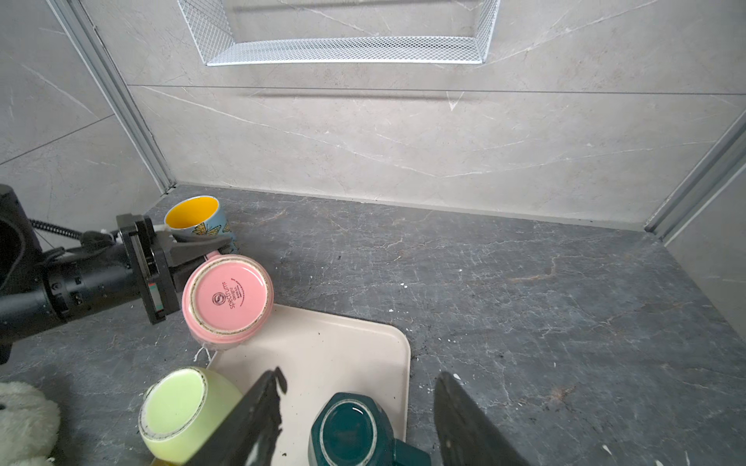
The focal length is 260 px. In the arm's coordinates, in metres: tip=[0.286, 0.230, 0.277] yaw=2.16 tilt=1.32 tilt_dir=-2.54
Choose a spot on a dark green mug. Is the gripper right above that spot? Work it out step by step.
Dark green mug: pixel (351, 431)
Spot straight below the gripper: below the picture
Error right in the picture ≈ -0.009 m
Error up in the picture ≈ 0.024 m
Picture right, in the arm's axes = (cos(yaw), sin(yaw)) = (cos(2.16), sin(2.16)) = (-0.556, 0.831)
Picture up, in the arm's axes = (-sin(yaw), cos(yaw)) = (-0.831, -0.556)
Move = error right * picture right + error up * picture up = -0.009 * (-0.556, 0.831) + 0.024 * (-0.831, -0.556) = (-0.015, -0.021) m
Goal = tip + move = (0.286, 0.230) + (-0.015, -0.021) = (0.271, 0.209) m
Length of the move = sqrt((-0.015)^2 + (-0.021)^2) = 0.026 m
Lined up (within 0.02 m)? 0.026 >= 0.02, so no
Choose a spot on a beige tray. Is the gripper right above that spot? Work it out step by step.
Beige tray: pixel (323, 342)
Spot straight below the gripper: below the picture
Error right in the picture ≈ -0.056 m
Error up in the picture ≈ 0.153 m
Picture right, in the arm's axes = (cos(yaw), sin(yaw)) = (cos(2.16), sin(2.16)) = (-0.556, 0.831)
Picture up, in the arm's axes = (-sin(yaw), cos(yaw)) = (-0.831, -0.556)
Move = error right * picture right + error up * picture up = -0.056 * (-0.556, 0.831) + 0.153 * (-0.831, -0.556) = (-0.096, -0.132) m
Goal = tip + move = (0.286, 0.230) + (-0.096, -0.132) = (0.190, 0.098) m
Length of the move = sqrt((-0.096)^2 + (-0.132)^2) = 0.163 m
Lined up (within 0.02 m)? 0.163 >= 0.02, so no
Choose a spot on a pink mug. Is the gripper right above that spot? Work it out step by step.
Pink mug: pixel (229, 299)
Spot straight below the gripper: below the picture
Error right in the picture ≈ -0.136 m
Error up in the picture ≈ 0.127 m
Picture right, in the arm's axes = (cos(yaw), sin(yaw)) = (cos(2.16), sin(2.16)) = (-0.556, 0.831)
Picture up, in the arm's axes = (-sin(yaw), cos(yaw)) = (-0.831, -0.556)
Move = error right * picture right + error up * picture up = -0.136 * (-0.556, 0.831) + 0.127 * (-0.831, -0.556) = (-0.030, -0.184) m
Goal = tip + move = (0.286, 0.230) + (-0.030, -0.184) = (0.256, 0.046) m
Length of the move = sqrt((-0.030)^2 + (-0.184)^2) = 0.186 m
Lined up (within 0.02 m)? 0.186 >= 0.02, so no
